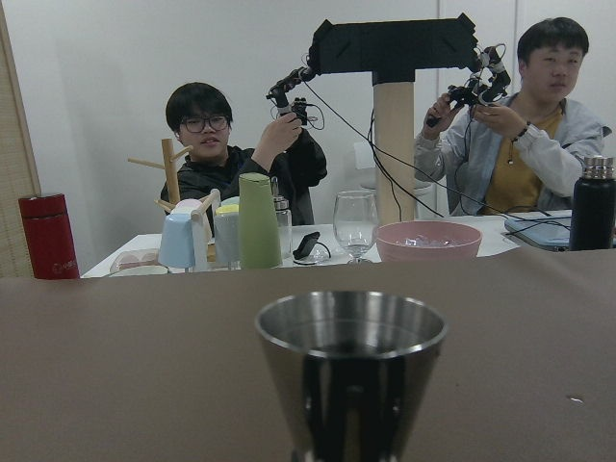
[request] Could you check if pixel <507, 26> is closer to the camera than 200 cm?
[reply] No.
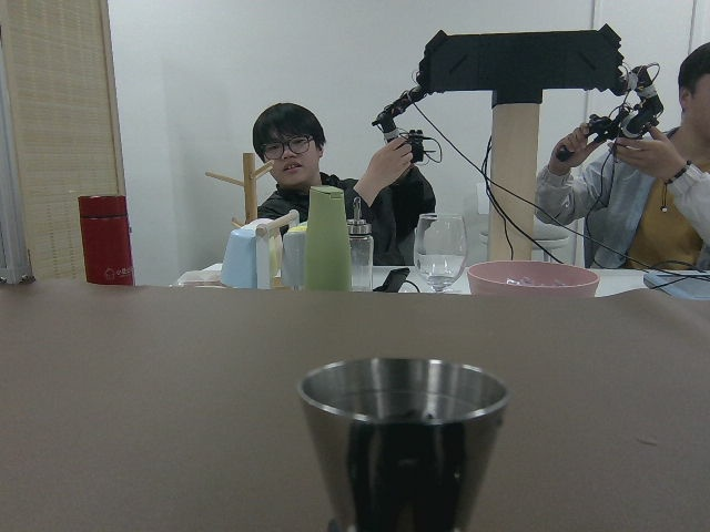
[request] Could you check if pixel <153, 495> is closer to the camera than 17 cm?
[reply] No.
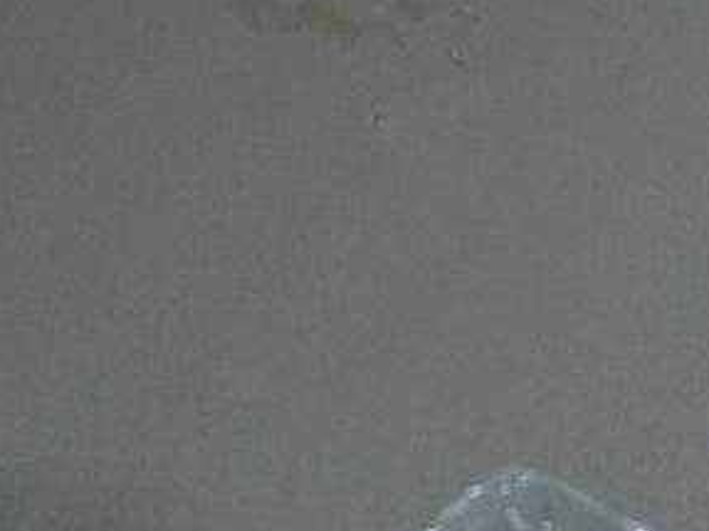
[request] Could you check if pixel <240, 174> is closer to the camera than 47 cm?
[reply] Yes.
